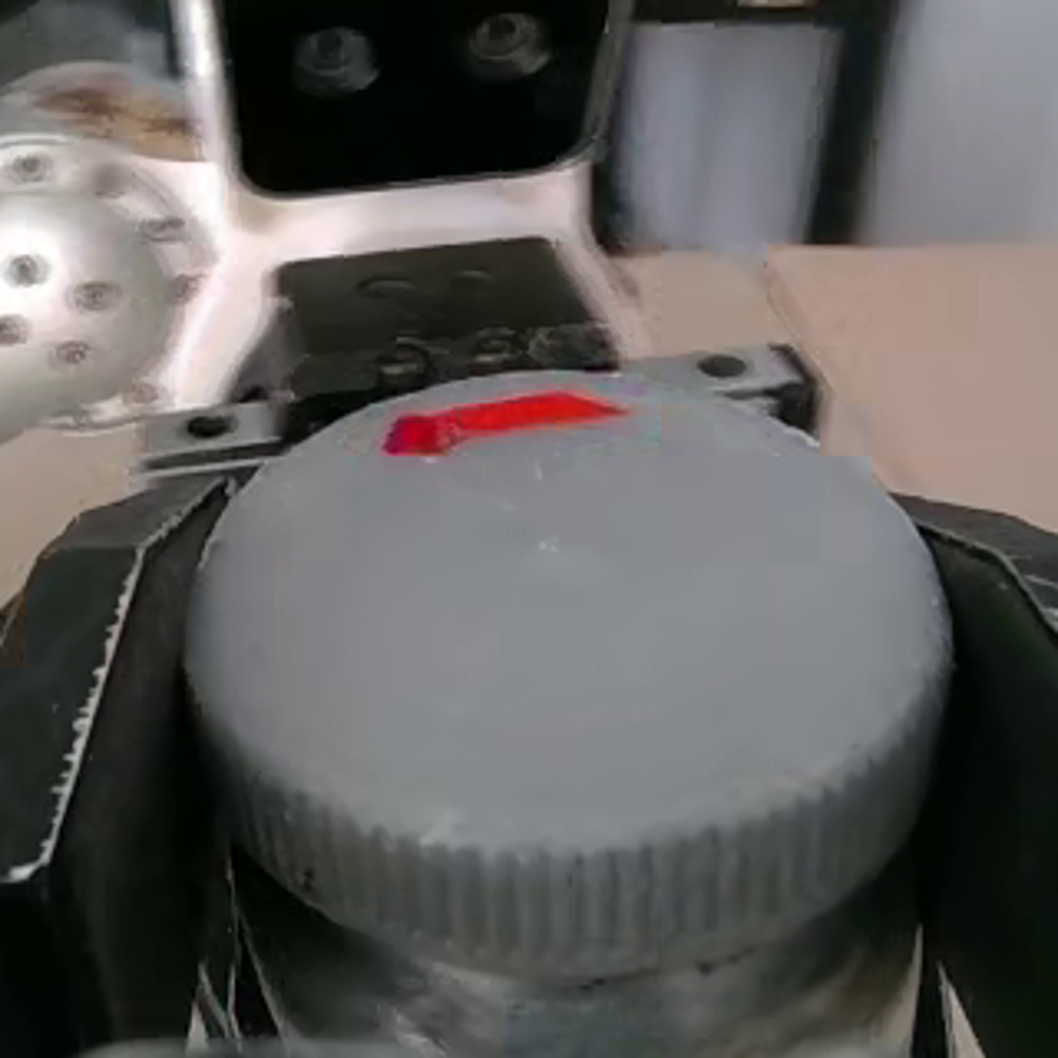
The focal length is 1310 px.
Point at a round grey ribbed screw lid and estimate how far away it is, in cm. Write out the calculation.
Position in the image: (563, 699)
Endpoints: (190, 674), (943, 674)
Apparent span = 943 - 190 = 753 px
True span: about 4.3 cm
Distance from the camera = focal length * true span / apparent span = 1310 * 4.3 / 753 = 7.5 cm
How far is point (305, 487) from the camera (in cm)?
9.0
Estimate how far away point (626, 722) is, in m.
0.07
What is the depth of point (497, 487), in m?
0.09
